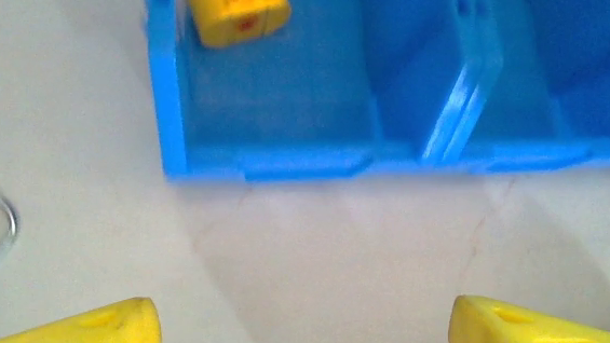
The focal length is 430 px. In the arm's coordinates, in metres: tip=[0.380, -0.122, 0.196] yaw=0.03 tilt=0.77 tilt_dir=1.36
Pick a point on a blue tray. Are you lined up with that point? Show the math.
Blue tray: pixel (276, 162)
Going straight down, the gripper lands at: (241, 300)
Offset right in the picture ≈ 0.013 m
Offset up in the picture ≈ 0.073 m
Picture right, in the arm's axes = (cos(yaw), sin(yaw)) = (cos(0.03), sin(0.03)) = (1.000, 0.030)
Picture up, in the arm's axes = (-sin(yaw), cos(yaw)) = (-0.030, 1.000)
Move = offset right × picture right + offset up × picture up = 0.013 × (1.000, 0.030) + 0.073 × (-0.030, 1.000) = (0.011, 0.073) m
New position = tip + move = (0.380, -0.122) + (0.011, 0.073) = (0.391, -0.049) m
Distance to move = √(0.011² + 0.073²) = 0.074 m
Lined up (within 0.02 m)? 0.074 ≥ 0.02, so no
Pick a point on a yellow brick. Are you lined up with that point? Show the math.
Yellow brick: pixel (239, 3)
Going straight down, the gripper lands at: (241, 300)
Offset right in the picture ≈ -0.010 m
Offset up in the picture ≈ 0.174 m
Picture right, in the arm's axes = (cos(yaw), sin(yaw)) = (cos(0.03), sin(0.03)) = (1.000, 0.030)
Picture up, in the arm's axes = (-sin(yaw), cos(yaw)) = (-0.030, 1.000)
Move = offset right × picture right + offset up × picture up = -0.010 × (1.000, 0.030) + 0.174 × (-0.030, 1.000) = (-0.015, 0.174) m
New position = tip + move = (0.380, -0.122) + (-0.015, 0.174) = (0.365, 0.052) m
Distance to move = √((-0.015)² + 0.174²) = 0.175 m
Lined up (within 0.02 m)? 0.175 ≥ 0.02, so no
